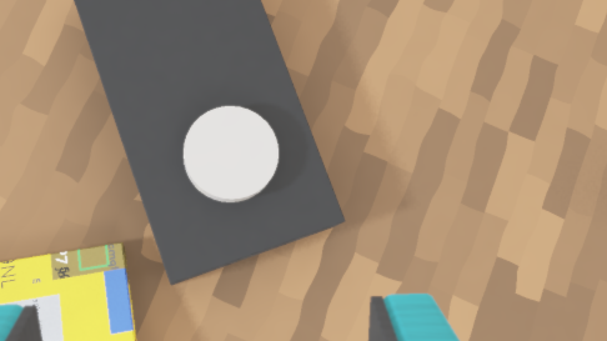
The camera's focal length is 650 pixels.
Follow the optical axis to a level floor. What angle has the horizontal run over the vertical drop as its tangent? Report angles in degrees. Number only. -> 15
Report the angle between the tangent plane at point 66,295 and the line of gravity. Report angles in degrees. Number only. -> 79
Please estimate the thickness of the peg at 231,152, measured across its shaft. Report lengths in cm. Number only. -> 3.4
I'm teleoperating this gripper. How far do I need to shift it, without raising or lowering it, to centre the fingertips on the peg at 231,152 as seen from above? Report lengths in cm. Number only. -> 5.7
